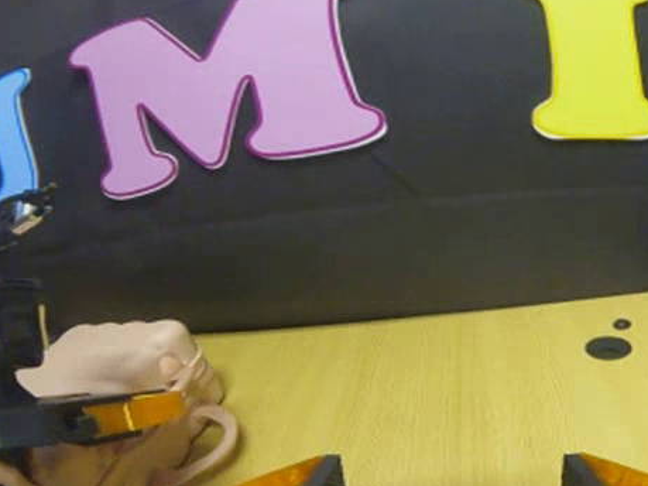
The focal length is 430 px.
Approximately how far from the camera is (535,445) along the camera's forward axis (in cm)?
28.8

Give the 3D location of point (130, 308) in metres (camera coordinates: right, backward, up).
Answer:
(-0.337, -0.657, -0.102)

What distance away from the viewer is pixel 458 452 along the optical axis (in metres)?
0.310

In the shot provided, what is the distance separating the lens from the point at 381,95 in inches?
16.75

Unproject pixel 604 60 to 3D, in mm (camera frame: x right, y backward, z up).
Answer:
(276, -349, 253)

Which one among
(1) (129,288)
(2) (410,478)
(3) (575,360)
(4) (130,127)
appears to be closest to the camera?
(2) (410,478)

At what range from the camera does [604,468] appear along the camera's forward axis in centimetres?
9.4

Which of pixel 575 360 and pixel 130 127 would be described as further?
pixel 130 127

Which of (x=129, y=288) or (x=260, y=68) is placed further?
(x=129, y=288)

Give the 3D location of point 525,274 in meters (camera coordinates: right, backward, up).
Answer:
(0.254, -0.501, -0.041)

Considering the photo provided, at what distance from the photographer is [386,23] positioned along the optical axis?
1.269ft

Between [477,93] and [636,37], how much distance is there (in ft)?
0.697

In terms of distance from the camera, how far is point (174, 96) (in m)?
0.455

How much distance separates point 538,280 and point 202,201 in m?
0.446

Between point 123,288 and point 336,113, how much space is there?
45.1 cm

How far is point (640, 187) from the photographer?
0.407 metres

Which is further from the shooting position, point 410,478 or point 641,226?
point 641,226

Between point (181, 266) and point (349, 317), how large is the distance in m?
0.257

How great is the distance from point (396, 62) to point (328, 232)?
0.240 meters

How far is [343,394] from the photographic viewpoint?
43.9 centimetres

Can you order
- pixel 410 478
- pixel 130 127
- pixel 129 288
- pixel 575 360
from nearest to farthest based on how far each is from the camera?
pixel 410 478 → pixel 575 360 → pixel 130 127 → pixel 129 288

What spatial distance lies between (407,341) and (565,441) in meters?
0.253

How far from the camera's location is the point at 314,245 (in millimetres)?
533
